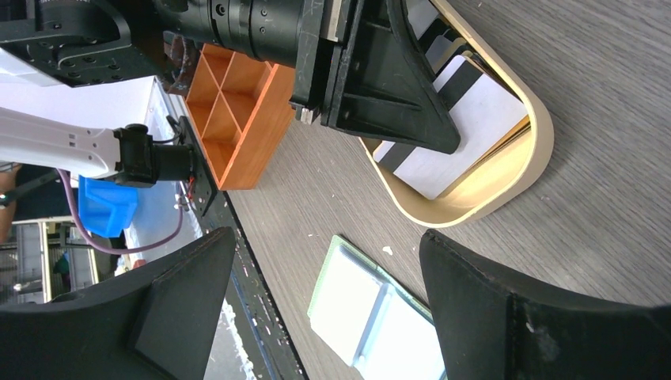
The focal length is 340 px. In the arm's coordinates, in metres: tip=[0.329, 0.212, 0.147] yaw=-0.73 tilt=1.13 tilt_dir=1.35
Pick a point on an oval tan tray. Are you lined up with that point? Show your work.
Oval tan tray: pixel (532, 150)
Spot straight below the gripper: (464, 224)
Error right in the picture: about 0.059 m
Error up in the picture: about 0.041 m
Picture right, in the arm's axes = (cos(yaw), sin(yaw)) = (cos(-0.73), sin(-0.73)) = (0.745, -0.667)
Picture up, in the arm's axes = (-sin(yaw), cos(yaw)) = (0.667, 0.745)
Move = error right * picture right + error up * picture up = 0.059 * (0.745, -0.667) + 0.041 * (0.667, 0.745) = (0.071, -0.009) m
Target = tip + move = (0.329, 0.212) + (0.071, -0.009) = (0.400, 0.203) m
Distance to move = sqrt(0.071^2 + (-0.009)^2) = 0.072 m
Lined up (within 0.02 m)? 0.072 >= 0.02, so no
